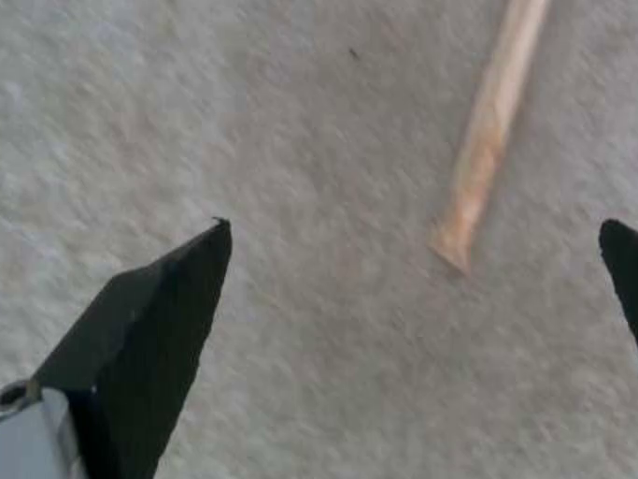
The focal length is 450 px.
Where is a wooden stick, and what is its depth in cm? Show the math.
Pixel: (498, 100)
Edges: (484, 75), (523, 87)
Size in the image = sqrt((523 - 484)^2 + (87 - 75)^2) = 41 px
True size ≈ 2.0 cm
Depth = focal length * true size / size in the image = 450 * 2.0 / 41 = 22.0 cm
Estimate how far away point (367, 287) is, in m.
0.23
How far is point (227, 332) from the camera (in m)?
0.24
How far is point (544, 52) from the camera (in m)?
0.22
